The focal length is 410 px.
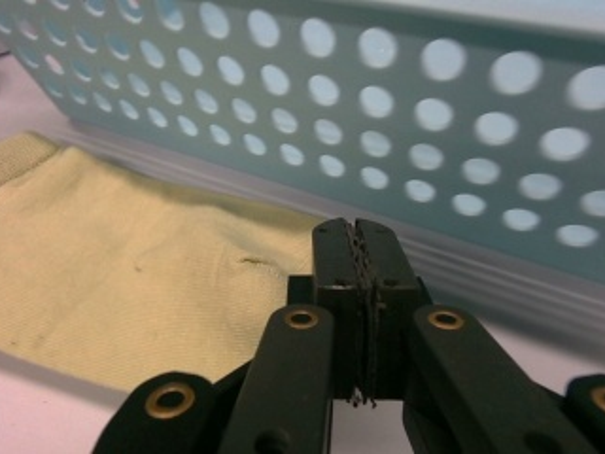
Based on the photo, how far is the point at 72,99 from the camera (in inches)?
7.15

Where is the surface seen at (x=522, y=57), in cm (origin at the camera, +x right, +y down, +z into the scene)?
(4.3, -3.3, 7.9)

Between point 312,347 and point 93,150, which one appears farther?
point 93,150

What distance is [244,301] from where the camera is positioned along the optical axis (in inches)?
4.15

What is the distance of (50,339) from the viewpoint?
4.34 inches

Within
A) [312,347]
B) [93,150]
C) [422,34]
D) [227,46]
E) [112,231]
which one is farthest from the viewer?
[93,150]

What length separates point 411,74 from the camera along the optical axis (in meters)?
0.094

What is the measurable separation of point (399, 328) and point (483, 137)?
0.175 ft

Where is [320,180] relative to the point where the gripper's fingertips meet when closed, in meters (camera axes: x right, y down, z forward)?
(-0.006, -0.023, 0.034)

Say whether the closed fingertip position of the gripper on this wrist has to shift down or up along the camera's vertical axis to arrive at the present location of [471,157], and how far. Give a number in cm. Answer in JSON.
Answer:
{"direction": "up", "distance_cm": 2.5}

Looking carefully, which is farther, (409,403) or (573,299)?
(573,299)

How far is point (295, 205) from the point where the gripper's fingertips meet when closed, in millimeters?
49

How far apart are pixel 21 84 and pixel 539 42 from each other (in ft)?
0.830

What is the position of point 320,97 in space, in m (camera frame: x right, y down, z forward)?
(0.005, -0.036, 0.113)

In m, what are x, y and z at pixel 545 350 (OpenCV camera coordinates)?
(0.070, 0.036, 0.116)

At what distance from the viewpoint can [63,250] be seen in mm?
137

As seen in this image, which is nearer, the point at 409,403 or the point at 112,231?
the point at 409,403

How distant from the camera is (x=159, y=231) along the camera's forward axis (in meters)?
0.137

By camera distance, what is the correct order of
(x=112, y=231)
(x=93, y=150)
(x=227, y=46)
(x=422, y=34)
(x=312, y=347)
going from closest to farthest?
(x=312, y=347) → (x=422, y=34) → (x=227, y=46) → (x=112, y=231) → (x=93, y=150)

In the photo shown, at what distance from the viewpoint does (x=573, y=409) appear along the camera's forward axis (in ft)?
0.179

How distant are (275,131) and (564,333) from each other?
0.107m

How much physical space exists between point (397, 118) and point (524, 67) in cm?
3.3

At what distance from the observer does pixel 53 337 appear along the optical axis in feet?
0.363

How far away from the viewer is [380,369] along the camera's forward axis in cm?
7.7

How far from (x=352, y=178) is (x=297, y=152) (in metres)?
0.020

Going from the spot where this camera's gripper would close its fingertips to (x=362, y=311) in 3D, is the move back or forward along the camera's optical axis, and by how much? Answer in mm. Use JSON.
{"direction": "back", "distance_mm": 30}

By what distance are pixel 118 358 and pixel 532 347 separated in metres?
0.113
